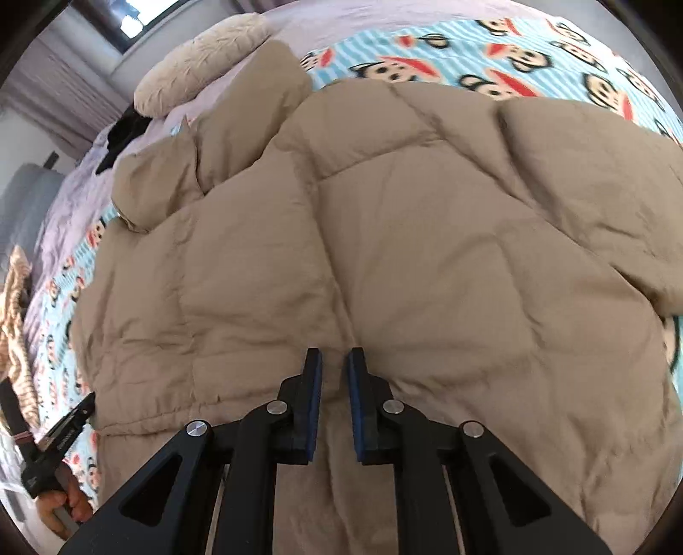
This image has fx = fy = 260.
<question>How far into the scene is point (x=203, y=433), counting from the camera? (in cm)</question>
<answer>6.1 centimeters</answer>
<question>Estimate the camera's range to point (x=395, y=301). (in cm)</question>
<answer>10.6 centimeters</answer>
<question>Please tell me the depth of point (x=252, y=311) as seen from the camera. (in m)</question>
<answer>0.116 meters</answer>
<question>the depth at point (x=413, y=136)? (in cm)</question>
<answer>13.1 centimeters</answer>
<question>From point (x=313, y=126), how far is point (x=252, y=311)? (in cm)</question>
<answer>12.4 centimeters</answer>
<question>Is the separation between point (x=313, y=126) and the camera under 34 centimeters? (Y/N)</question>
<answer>Y</answer>
